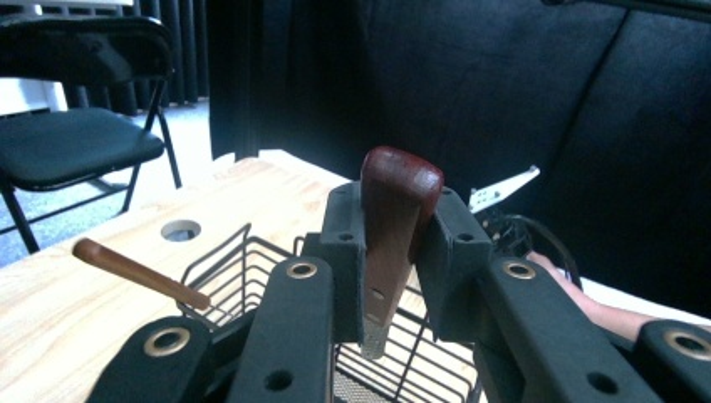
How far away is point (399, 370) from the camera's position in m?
0.359

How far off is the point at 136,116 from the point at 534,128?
85.42 inches

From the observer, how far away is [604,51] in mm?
998

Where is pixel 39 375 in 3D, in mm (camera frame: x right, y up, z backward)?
(-264, -145, -302)

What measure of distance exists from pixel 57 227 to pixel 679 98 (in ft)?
6.435

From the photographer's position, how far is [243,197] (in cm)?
58.0

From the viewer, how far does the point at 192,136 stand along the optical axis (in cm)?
212.8

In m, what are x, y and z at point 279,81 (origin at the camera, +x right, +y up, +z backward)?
(-0.320, 0.502, -1.518)

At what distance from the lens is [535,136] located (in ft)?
3.778

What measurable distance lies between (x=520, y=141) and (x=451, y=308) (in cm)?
122.9

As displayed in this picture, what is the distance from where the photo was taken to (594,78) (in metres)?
1.030

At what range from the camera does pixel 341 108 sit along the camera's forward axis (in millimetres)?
1458

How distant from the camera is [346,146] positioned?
151.5 centimetres

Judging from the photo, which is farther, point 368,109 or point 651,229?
point 368,109

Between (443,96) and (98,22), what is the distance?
3.208 ft

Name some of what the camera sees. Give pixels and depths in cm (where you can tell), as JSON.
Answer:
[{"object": "basket", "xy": [243, 281]}, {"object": "utensil", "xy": [389, 244], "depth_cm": 9.7}]

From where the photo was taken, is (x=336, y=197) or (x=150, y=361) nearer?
(x=150, y=361)
